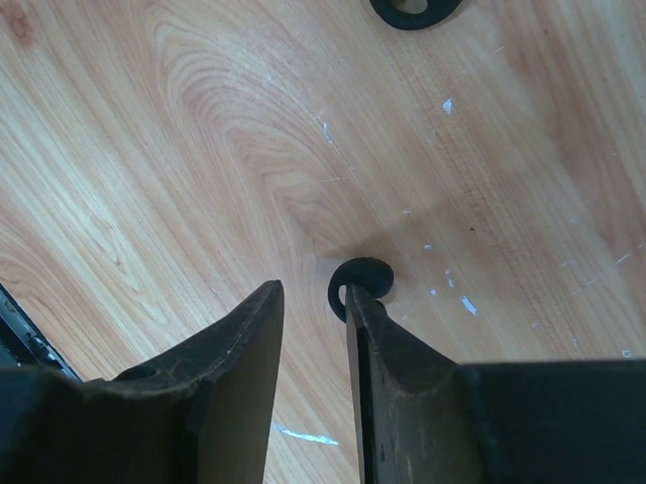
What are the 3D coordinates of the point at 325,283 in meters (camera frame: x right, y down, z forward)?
(0.001, 0.016, 0.169)

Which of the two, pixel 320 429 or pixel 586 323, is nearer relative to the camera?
pixel 586 323

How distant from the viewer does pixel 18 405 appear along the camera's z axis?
0.108 ft

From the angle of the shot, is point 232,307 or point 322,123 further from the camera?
point 232,307

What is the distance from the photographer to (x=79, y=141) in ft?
0.58

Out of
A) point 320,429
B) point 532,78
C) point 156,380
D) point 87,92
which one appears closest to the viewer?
point 156,380

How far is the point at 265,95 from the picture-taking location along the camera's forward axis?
0.15 metres

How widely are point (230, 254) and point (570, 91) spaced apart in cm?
13.1

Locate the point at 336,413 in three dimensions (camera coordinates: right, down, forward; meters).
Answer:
(0.006, 0.078, 0.196)

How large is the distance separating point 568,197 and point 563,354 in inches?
2.31

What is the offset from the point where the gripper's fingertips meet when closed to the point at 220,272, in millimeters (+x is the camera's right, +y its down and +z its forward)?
(-40, -4, 34)

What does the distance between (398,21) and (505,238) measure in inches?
2.96

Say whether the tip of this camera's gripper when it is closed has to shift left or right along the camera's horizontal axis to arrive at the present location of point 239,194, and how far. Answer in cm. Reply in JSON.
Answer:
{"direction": "left", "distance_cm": 2.9}

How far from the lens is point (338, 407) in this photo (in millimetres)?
194

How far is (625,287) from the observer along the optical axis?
0.14 metres

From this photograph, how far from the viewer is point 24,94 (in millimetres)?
177

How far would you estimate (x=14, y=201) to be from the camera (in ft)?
0.67

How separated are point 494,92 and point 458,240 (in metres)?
0.05

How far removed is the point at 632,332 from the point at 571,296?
0.02 m

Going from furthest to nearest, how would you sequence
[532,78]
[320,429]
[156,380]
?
[320,429], [532,78], [156,380]

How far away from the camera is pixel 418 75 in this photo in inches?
5.09

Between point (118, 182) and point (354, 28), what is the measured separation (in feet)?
0.37

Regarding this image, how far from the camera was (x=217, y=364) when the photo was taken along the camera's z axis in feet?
0.26

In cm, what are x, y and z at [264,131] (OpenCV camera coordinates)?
(-2.0, -3.9, 15.2)

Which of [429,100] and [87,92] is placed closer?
[429,100]

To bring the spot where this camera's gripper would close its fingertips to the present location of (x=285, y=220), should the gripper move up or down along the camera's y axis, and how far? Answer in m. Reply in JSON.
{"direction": "up", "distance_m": 0.025}

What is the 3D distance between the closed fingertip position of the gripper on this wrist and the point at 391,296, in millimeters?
31
